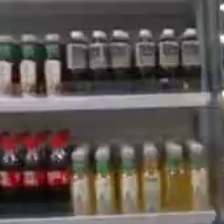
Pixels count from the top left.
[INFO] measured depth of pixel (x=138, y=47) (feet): 4.5
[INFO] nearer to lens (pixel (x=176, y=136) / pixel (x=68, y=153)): pixel (x=68, y=153)
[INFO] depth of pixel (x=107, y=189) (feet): 4.3
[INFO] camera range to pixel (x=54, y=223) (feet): 4.2
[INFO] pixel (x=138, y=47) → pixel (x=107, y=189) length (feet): 1.5
